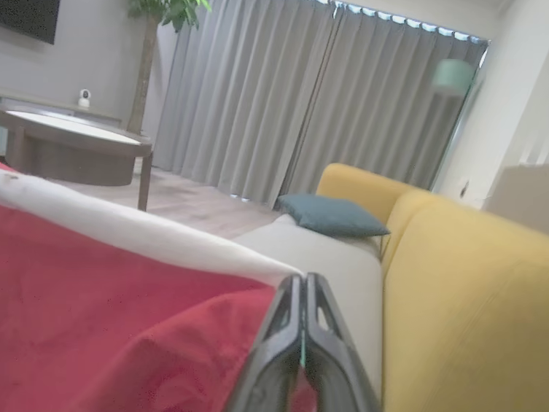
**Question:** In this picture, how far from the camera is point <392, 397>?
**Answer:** Approximately 0.58 meters

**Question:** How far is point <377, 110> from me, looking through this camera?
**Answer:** Approximately 3.64 meters

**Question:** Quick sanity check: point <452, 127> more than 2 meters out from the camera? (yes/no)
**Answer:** Yes

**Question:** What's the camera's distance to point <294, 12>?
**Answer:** Approximately 3.79 meters

